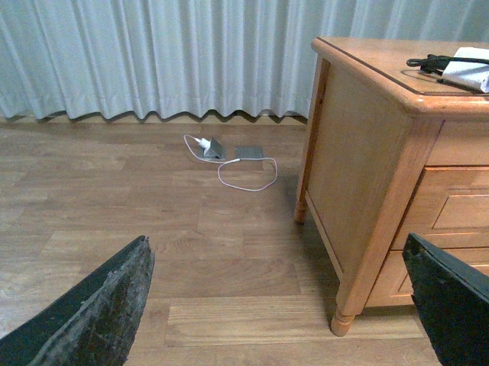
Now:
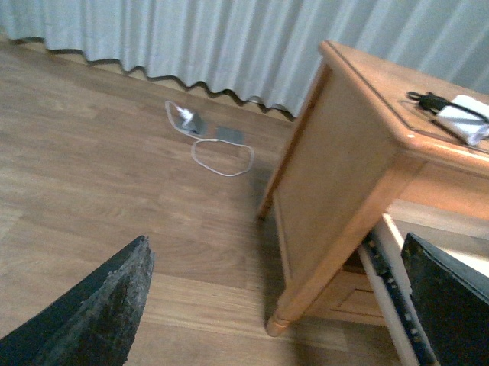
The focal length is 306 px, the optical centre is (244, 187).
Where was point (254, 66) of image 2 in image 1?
[257, 82]
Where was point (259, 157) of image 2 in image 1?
[283, 165]
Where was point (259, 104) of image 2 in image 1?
[270, 115]
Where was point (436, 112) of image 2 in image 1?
[442, 71]
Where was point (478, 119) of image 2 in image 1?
[484, 65]
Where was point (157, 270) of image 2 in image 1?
[211, 294]
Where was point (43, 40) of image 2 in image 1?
[65, 112]
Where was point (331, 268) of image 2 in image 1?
[379, 252]
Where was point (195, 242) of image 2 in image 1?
[242, 260]
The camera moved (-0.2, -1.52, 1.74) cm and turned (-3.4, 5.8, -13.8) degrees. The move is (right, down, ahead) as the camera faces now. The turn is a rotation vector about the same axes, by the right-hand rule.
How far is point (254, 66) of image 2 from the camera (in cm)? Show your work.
Same point in image 1: (257, 82)
Lens distortion: small
With the camera's turn undone = (257, 82) rotated by (3.4, -5.8, 13.8) degrees = (254, 64)
Shift in y = 64 − 66 = -2 px, too small to triangulate
Depth ≈ 155.9 cm
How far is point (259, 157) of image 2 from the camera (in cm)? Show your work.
Same point in image 1: (283, 165)
Lens distortion: small
With the camera's turn undone = (283, 165) rotated by (3.4, -5.8, 13.8) degrees = (258, 153)
Shift in y = 153 − 157 = -4 px, too small to triangulate
Depth ≈ 128.4 cm
